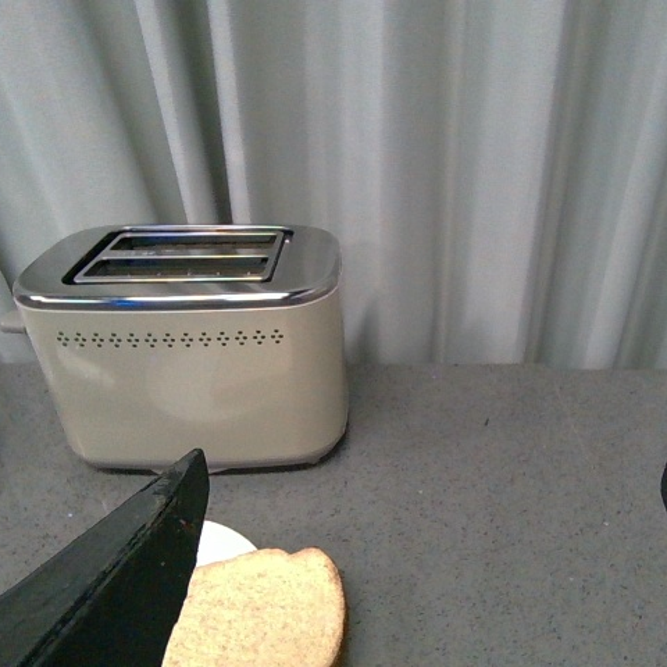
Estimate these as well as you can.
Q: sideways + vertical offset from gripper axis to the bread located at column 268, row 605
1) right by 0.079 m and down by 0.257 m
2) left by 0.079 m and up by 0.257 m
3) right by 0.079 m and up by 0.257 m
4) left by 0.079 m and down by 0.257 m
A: 4
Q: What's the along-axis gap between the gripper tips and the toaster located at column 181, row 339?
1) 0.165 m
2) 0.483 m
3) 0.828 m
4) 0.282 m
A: 4
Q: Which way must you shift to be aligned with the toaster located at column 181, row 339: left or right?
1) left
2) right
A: 1
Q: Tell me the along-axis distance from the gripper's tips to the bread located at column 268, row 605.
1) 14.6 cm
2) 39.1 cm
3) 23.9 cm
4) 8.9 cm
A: 1
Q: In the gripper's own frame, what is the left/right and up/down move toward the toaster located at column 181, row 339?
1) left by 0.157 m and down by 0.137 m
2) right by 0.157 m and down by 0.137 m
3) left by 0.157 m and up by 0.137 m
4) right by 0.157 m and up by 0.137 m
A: 1
